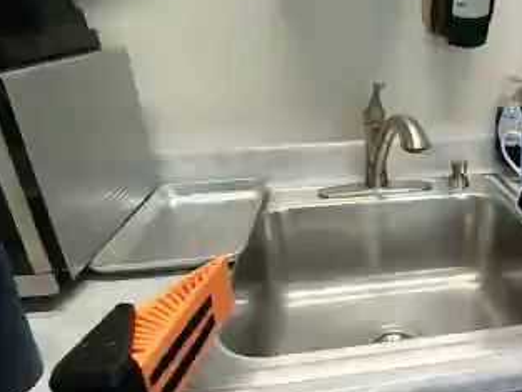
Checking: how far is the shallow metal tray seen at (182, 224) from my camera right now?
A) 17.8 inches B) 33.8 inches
B
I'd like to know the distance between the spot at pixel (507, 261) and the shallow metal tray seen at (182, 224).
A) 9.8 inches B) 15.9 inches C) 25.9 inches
C
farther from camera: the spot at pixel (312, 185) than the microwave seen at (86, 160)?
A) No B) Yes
B
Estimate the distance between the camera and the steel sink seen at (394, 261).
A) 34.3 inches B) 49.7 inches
A
